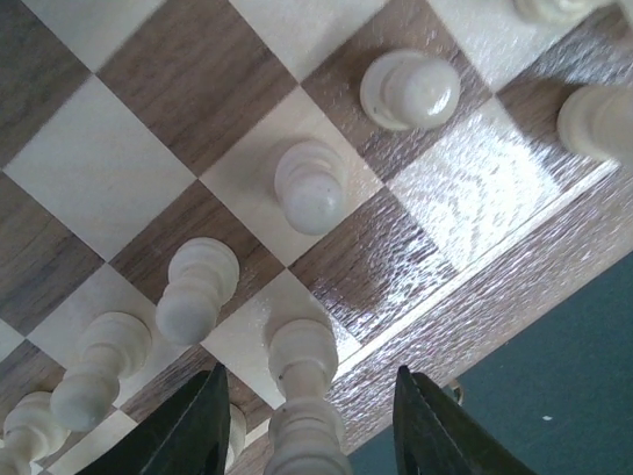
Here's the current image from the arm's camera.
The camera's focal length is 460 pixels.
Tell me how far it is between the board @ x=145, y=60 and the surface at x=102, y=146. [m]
0.02 m.
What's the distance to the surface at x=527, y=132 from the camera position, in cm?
10 cm.
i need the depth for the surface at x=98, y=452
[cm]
13 cm.
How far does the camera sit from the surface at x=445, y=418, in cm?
7 cm.
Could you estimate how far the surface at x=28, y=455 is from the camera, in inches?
4 in.
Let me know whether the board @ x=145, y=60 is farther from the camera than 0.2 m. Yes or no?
No.
